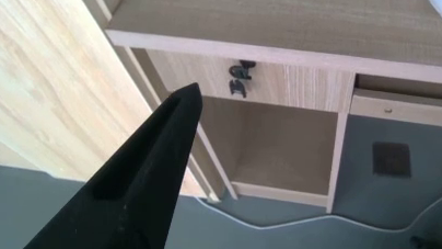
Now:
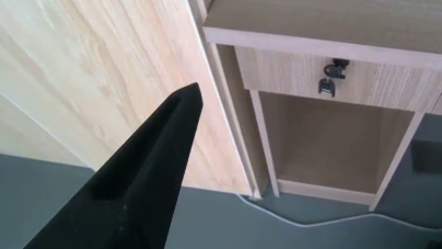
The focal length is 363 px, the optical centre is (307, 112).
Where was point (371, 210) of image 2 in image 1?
[328, 211]
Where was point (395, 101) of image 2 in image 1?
[311, 102]
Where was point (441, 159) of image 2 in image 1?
[402, 160]
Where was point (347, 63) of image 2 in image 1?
[254, 64]
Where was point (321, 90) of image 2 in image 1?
[232, 91]
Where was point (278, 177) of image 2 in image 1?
[232, 179]
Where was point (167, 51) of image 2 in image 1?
[81, 54]
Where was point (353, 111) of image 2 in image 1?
[311, 113]
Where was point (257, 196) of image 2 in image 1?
[215, 199]
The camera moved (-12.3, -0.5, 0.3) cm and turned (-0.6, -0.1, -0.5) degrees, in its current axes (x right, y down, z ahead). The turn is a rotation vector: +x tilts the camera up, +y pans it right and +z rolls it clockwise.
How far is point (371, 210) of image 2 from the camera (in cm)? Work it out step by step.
In image 1: (328, 211)
Lens distortion: small
Corrected for the turn = (328, 211) rotated by (0.6, 0.1, 0.5) degrees = (328, 207)
Shift in x = 328 - 371 = -43 px
Pixels from centre = 328 - 307 = 21 px
Depth = (focal length * move right - pixels from centre * move ahead) / shift = (363 * (-12.3) - 21 * 0.3) / (-43) = (-4464.9 - 6.3) / (-43) = -4471.2 / (-43) = 104.0 cm
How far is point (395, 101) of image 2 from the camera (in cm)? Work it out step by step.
In image 1: (311, 102)
Lens distortion: small
Corrected for the turn = (311, 102) rotated by (0.6, 0.1, 0.5) degrees = (312, 98)
Shift in x = 312 - 395 = -83 px
Pixels from centre = 312 - 307 = 5 px
Depth = (focal length * move right - pixels from centre * move ahead) / shift = (363 * (-12.3) - 5 * 0.3) / (-83) = (-4464.9 - 1.5) / (-83) = -4466.4 / (-83) = 53.8 cm
